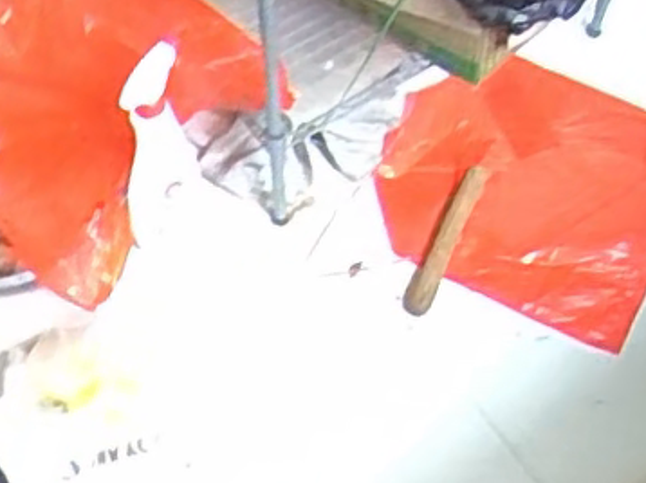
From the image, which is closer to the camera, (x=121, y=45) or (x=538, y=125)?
(x=121, y=45)

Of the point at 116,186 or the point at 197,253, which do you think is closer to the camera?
the point at 116,186

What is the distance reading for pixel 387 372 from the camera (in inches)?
55.00

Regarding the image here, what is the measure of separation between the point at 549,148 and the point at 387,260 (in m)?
0.322

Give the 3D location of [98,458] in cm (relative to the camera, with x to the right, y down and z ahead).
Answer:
(-25.9, 25.1, 122.5)

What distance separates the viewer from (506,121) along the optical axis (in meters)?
1.621

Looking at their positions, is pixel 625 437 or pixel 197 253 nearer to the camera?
pixel 625 437

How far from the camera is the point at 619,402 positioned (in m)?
1.312

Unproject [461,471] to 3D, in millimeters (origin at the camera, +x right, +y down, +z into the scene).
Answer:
(166, 277, 1286)

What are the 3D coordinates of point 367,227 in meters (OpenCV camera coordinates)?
(0.062, -0.019, 1.501)

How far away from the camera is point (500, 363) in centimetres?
136.5

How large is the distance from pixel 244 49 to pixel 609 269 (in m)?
0.565

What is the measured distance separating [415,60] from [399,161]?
222 millimetres

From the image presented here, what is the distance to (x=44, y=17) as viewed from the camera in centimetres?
142.9

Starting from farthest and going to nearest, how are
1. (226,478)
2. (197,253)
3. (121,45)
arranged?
(197,253), (121,45), (226,478)

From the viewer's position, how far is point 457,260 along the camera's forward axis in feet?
4.734

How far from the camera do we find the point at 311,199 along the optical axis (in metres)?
1.560

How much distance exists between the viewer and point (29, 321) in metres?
1.329

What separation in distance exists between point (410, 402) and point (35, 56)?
0.687m

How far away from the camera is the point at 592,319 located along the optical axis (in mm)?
1382

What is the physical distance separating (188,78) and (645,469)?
0.750 metres

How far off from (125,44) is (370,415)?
0.578m

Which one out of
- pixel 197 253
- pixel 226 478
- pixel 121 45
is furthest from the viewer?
pixel 197 253
